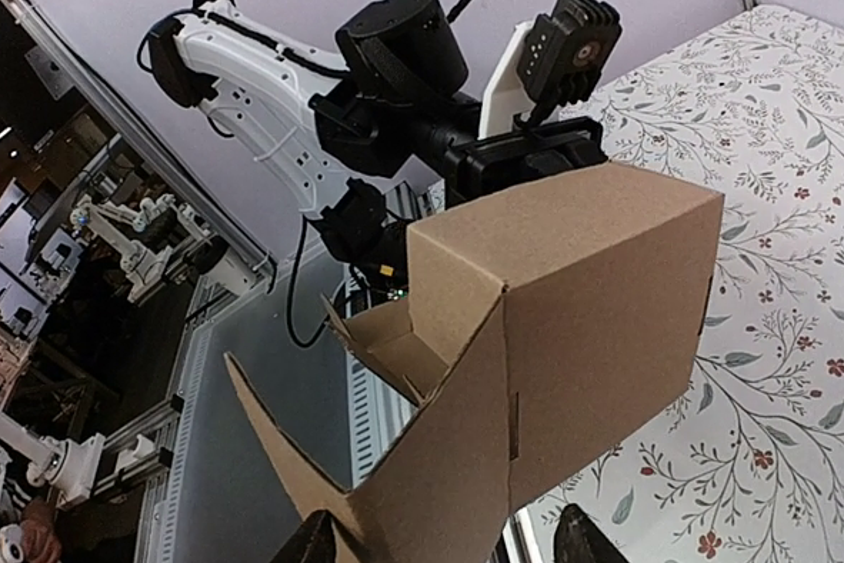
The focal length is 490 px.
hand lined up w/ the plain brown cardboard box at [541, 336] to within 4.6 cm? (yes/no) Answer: yes
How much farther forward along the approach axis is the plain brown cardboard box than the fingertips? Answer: 5.1 cm
